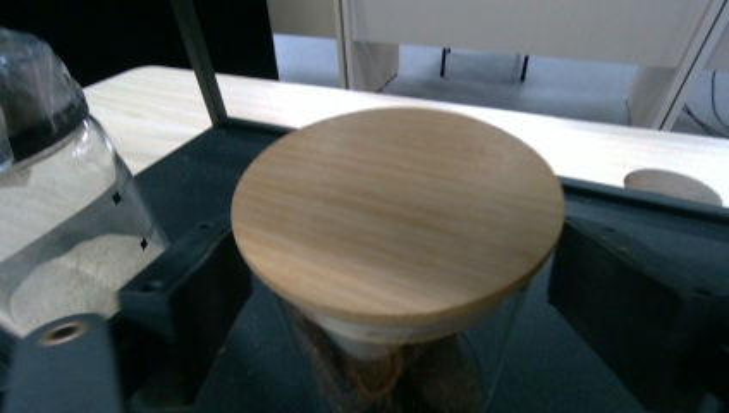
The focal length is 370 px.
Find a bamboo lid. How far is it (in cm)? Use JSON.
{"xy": [398, 203], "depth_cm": 7.3}
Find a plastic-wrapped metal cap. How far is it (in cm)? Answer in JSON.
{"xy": [43, 107], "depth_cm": 9.8}
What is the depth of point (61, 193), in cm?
10.5
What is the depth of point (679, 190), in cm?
23.1
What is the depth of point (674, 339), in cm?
6.0
